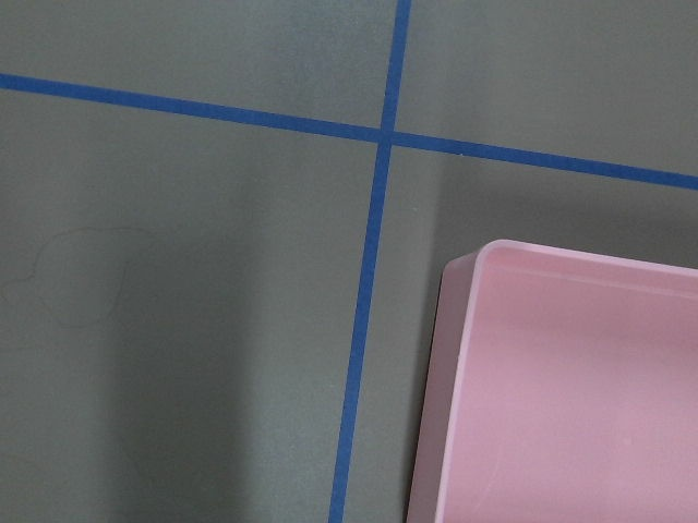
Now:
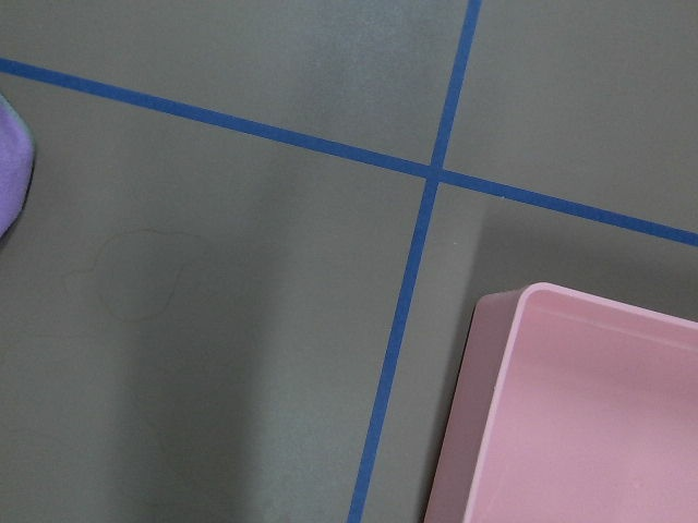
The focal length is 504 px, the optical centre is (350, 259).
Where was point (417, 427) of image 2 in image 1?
[393, 405]
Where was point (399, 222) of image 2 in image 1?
[354, 193]
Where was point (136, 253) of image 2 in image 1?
[77, 253]
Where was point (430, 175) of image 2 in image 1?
[381, 139]
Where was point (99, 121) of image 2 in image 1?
[21, 116]
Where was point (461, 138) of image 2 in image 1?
[411, 96]
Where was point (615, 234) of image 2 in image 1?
[584, 183]
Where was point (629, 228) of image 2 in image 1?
[598, 174]
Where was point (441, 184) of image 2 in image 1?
[394, 148]
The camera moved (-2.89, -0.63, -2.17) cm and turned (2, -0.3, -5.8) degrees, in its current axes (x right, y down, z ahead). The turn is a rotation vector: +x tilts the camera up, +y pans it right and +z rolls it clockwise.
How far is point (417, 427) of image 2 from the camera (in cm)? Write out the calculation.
Same point in image 1: (393, 405)
Lens distortion: small
Corrected for the turn = (393, 405) rotated by (-2, 0.3, 5.8) degrees = (380, 428)
Shift in x = 380 - 417 = -37 px
Pixels from centre = 380 - 350 = 30 px
Depth = (focal length · move right - pixels from centre · move ahead) / shift = (504 · (-2.89) - 30 · (-2.17)) / (-37) = (-1456.56 - (-65.1)) / (-37) = -1391.46 / (-37) = 37.6 cm
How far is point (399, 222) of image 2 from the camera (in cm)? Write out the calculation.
Same point in image 1: (354, 193)
Lens distortion: small
Corrected for the turn = (354, 193) rotated by (-2, 0.3, 5.8) degrees = (362, 212)
Shift in x = 362 - 399 = -37 px
Pixels from centre = 362 - 350 = 12 px
Depth = (focal length · move right - pixels from centre · move ahead) / shift = (504 · (-2.89) - 12 · (-2.17)) / (-37) = (-1456.56 - (-26.04)) / (-37) = -1430.52 / (-37) = 38.7 cm
